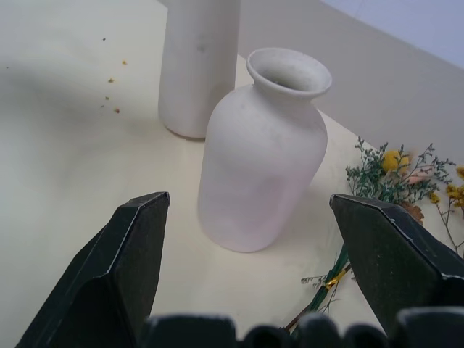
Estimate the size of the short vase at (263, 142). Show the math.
True span ≈ 15.6 cm
Endpoints: (208, 236), (314, 59)
Span in pixels = √((314 - 208)² + (236 - 59)²) = 206 px
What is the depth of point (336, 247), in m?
0.260
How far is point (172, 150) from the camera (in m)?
0.303
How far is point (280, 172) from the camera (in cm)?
18.0
